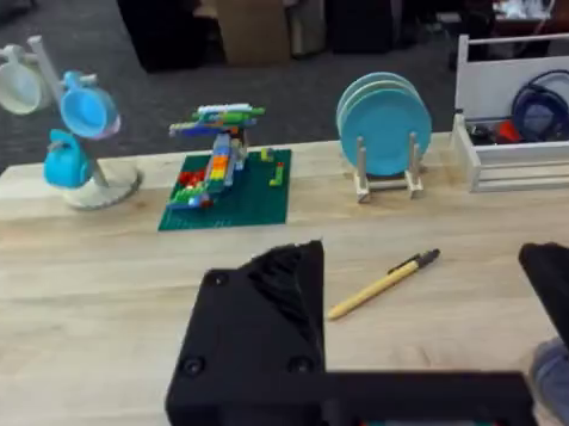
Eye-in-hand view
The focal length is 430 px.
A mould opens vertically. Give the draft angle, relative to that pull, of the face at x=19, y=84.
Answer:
7°
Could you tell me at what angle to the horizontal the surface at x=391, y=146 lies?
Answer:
80°
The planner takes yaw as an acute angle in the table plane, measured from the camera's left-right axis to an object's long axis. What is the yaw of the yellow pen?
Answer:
31°
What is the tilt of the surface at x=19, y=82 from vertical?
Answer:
8°
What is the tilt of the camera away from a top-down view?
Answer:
49°
